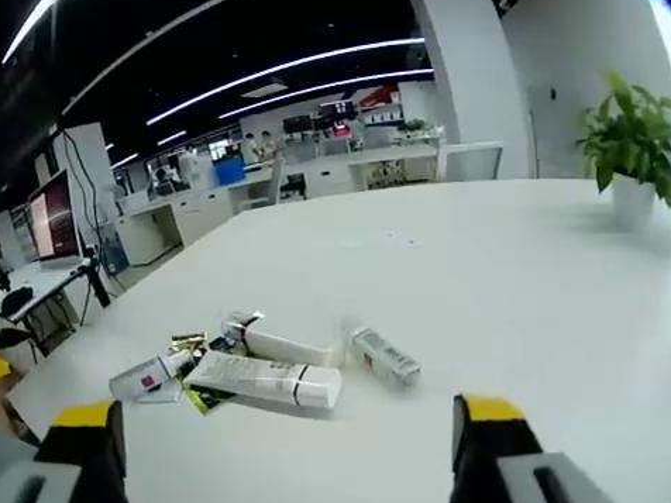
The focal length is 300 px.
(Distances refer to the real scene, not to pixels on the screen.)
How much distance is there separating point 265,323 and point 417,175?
4.66 meters

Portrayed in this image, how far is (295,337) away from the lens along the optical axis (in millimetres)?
382

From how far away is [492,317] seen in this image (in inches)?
13.36

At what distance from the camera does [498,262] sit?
0.46 m

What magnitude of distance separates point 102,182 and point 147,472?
16.135 ft

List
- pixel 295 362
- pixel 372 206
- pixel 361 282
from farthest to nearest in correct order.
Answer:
1. pixel 372 206
2. pixel 361 282
3. pixel 295 362

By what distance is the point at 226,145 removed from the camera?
5523 millimetres

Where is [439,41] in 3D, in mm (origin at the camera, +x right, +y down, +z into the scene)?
(977, -1805, 1982)

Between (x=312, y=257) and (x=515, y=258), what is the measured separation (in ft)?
1.35

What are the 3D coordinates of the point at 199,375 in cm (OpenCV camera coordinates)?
(-15.9, 14.9, 30.5)

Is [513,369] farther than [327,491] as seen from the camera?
Yes

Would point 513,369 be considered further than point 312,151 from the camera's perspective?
No

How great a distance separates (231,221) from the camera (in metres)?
1.16

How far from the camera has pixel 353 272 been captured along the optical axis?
0.53 m

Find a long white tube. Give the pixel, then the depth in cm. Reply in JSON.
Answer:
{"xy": [262, 378], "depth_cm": 27.5}

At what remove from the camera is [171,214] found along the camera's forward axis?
355.0cm

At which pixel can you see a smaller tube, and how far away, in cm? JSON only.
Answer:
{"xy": [382, 354], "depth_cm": 28.4}

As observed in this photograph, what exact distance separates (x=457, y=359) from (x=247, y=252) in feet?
1.95

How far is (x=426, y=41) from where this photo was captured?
7.531 ft
